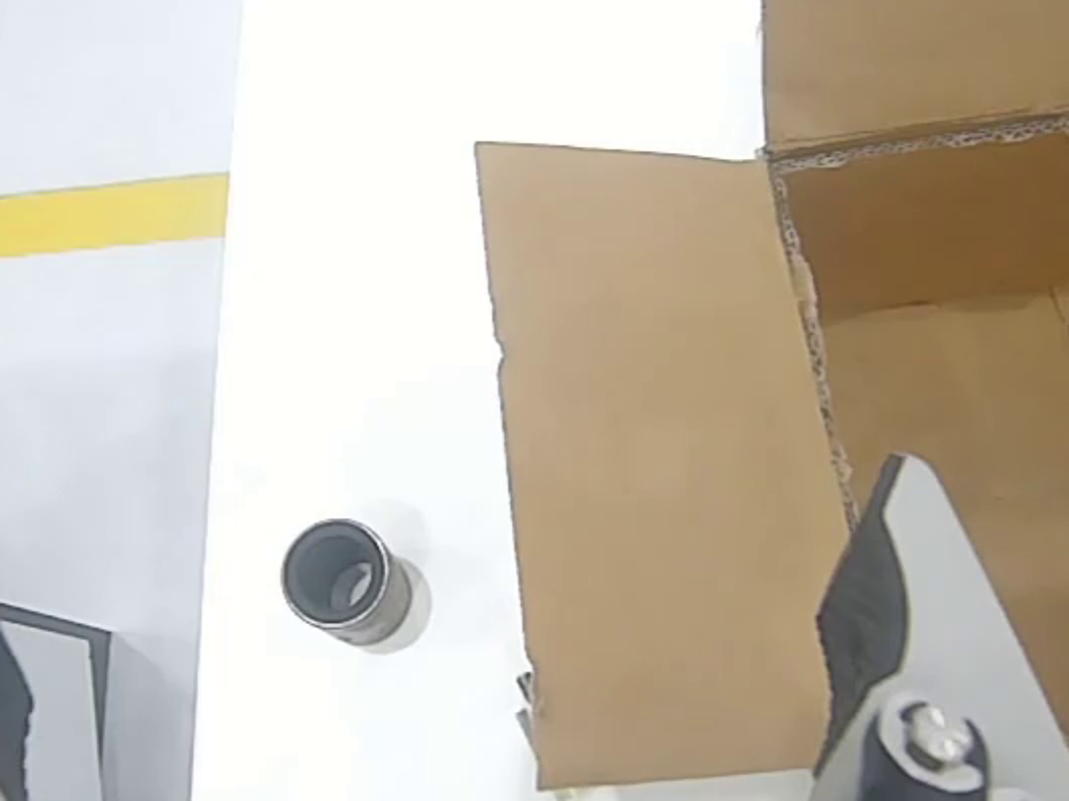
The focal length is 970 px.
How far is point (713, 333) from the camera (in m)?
0.347
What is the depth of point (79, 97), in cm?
141.0
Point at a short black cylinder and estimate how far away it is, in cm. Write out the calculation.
Position in the image: (353, 582)
Edges: (307, 623), (384, 546)
Size in the image = √((384 − 307)² + (623 − 546)²) = 109 px
Physical size ≈ 4.9 cm
Depth = focal length × physical size / size in the image = 970 × 4.9 / 109 = 43.6 cm
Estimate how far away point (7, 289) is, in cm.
130.8
